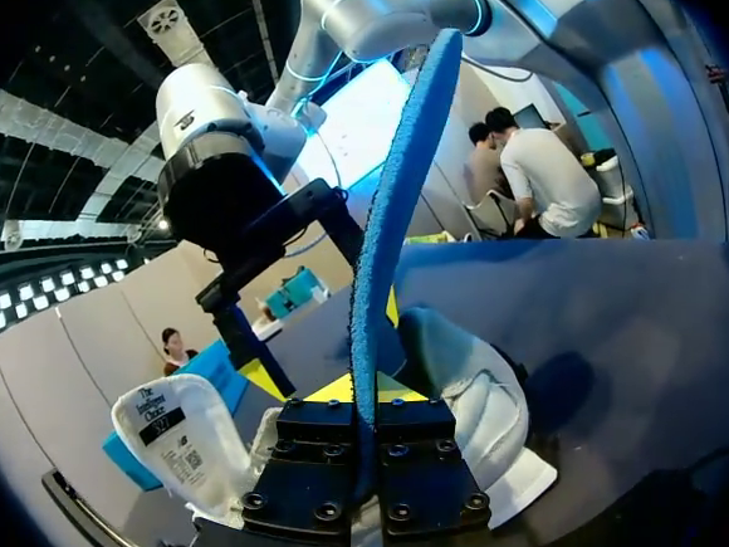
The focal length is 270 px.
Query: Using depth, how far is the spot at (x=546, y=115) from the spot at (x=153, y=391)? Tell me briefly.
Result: Between the spot at (x=546, y=115) and the spot at (x=153, y=391), the distance is 322.0 centimeters.
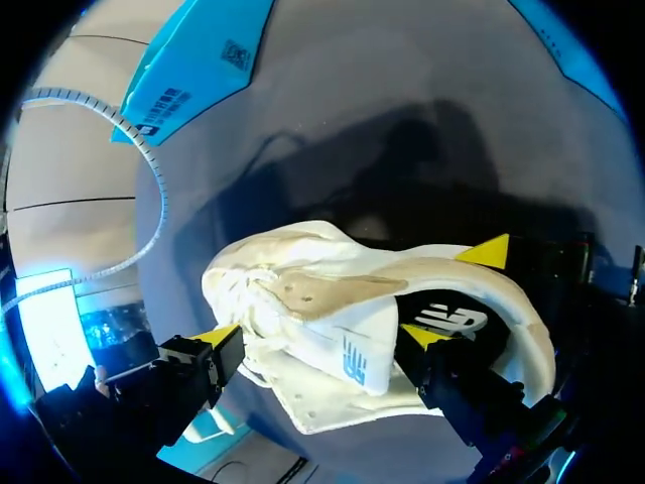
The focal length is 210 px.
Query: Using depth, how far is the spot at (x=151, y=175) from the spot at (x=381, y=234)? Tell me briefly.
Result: Between the spot at (x=151, y=175) and the spot at (x=381, y=234), the distance is 57.0 centimeters.
